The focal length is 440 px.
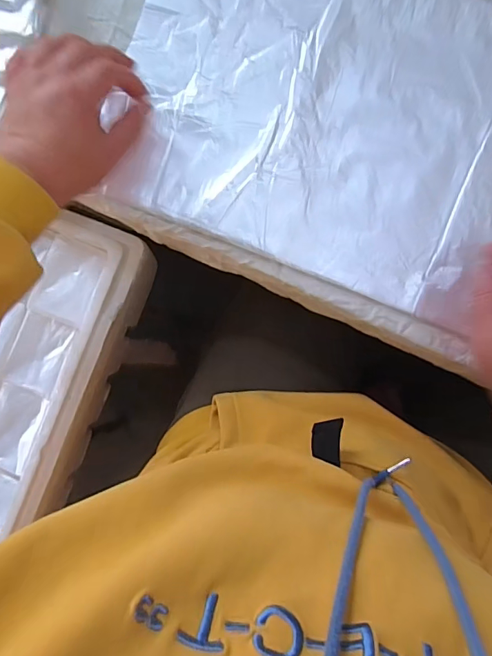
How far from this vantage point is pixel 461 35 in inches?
15.56

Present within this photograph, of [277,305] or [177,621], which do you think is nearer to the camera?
[177,621]

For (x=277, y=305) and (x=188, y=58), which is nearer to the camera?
(x=188, y=58)

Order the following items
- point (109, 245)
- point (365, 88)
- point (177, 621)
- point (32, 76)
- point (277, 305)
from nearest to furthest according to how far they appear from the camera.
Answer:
point (177, 621)
point (32, 76)
point (365, 88)
point (109, 245)
point (277, 305)

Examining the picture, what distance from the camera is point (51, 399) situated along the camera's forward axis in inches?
19.17

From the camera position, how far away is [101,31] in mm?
405

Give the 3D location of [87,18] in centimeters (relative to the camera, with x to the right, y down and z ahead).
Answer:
(-14.8, -29.2, 40.4)

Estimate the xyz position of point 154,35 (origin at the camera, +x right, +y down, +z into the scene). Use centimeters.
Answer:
(-8.5, -27.4, 39.9)

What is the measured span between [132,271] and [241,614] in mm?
369

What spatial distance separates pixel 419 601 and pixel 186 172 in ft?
1.184

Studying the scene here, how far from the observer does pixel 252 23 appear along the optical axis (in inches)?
15.65

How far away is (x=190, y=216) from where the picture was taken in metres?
0.398

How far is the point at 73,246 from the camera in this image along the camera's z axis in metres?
0.489

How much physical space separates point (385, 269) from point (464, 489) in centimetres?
22.4

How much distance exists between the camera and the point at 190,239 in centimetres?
41.0

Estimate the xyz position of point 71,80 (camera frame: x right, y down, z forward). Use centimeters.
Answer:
(-12.8, -18.3, 31.9)

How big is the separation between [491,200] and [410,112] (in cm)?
11.2

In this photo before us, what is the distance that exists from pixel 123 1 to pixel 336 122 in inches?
9.27

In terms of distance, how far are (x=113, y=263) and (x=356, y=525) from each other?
0.352m

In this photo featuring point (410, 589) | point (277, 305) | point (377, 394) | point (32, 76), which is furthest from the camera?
point (377, 394)

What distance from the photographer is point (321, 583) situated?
0.223 m

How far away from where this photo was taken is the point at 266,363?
53.8 cm

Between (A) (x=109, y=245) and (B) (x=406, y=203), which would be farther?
(A) (x=109, y=245)
